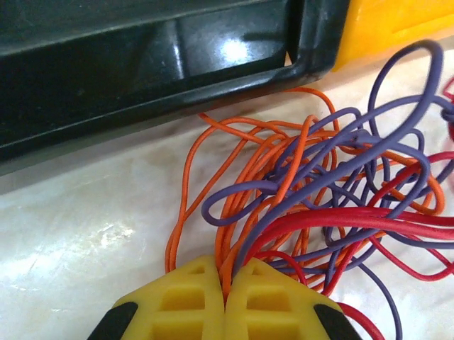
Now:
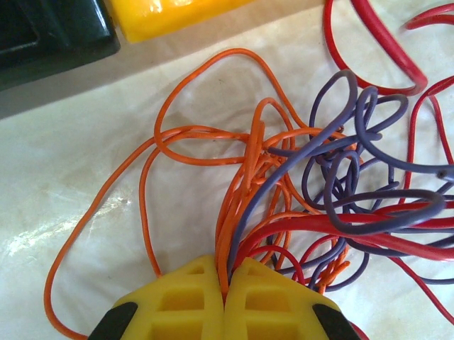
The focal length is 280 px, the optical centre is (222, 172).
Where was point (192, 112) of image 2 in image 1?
[264, 110]
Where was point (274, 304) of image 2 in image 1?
on the gripper
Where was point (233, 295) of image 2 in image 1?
on the gripper
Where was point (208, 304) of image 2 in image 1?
on the gripper
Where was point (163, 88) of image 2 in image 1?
hidden
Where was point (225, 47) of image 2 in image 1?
hidden
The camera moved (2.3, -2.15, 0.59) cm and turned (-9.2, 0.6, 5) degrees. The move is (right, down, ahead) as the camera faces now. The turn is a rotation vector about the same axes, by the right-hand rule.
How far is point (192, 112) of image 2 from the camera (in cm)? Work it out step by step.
Same point in image 1: (264, 110)
Lens distortion: small
With the camera's turn undone = (264, 110) rotated by (9.2, -0.6, -5) degrees = (255, 57)
Parallax in x = 255 − 192 = 63 px
Pixels from centre = 255 − 222 = 33 px
Depth = (focal length × move right − pixels from centre × move ahead) / parallax = (280 × 2.3 − 33 × 0.59) / 63 = (644 − 19.47) / 63 = 624.53 / 63 = 9.9 cm
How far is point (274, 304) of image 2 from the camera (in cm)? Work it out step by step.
Same point in image 1: it moves with the camera, so can't triangulate
Estimated depth ≈ 7.3 cm
